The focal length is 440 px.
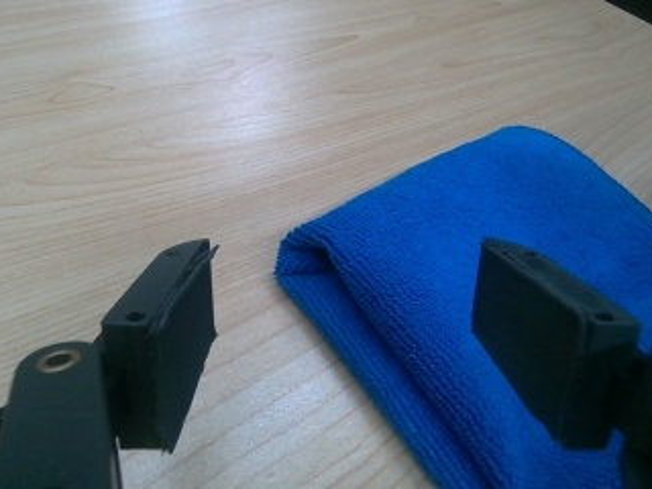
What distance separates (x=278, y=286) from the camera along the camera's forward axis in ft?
0.56

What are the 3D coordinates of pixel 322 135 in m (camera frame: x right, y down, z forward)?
(-0.002, -0.058, 0.235)

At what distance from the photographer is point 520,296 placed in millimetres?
84

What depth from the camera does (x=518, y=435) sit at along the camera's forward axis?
133 mm

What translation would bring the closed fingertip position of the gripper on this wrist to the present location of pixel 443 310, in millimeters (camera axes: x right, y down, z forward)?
(35, 14, 30)

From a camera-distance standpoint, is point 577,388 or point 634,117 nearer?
point 577,388

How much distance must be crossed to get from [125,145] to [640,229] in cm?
23.9

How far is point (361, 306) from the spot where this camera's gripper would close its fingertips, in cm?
3.9

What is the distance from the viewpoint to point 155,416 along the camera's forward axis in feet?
0.22

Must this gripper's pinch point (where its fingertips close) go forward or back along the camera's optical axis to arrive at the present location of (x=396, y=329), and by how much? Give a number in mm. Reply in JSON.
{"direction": "forward", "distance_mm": 28}

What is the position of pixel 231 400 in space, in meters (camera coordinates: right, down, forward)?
(-0.031, 0.050, 0.141)

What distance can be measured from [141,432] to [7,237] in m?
0.13

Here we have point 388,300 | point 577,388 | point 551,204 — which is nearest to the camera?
point 577,388

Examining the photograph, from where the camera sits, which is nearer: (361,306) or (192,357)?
(192,357)

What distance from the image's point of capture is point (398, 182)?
7.08 inches

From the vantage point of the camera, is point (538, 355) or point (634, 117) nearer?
point (538, 355)

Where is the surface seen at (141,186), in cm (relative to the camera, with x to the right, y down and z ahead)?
(-8.0, -2.5, 18.7)

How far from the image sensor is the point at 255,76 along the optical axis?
0.26 m

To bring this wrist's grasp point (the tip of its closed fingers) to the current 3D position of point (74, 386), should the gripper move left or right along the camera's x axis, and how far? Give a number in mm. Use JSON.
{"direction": "left", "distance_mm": 37}

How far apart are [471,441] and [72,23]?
0.980ft

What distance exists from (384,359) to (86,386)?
10.5 cm

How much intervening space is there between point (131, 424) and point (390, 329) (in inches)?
3.55

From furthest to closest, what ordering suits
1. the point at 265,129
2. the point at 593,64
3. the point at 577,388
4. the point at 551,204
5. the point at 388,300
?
the point at 593,64 > the point at 265,129 > the point at 551,204 > the point at 388,300 > the point at 577,388

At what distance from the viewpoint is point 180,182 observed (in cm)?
19.4

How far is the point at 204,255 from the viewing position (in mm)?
93

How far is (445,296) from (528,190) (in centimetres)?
8.5

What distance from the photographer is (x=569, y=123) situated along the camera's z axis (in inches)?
11.61
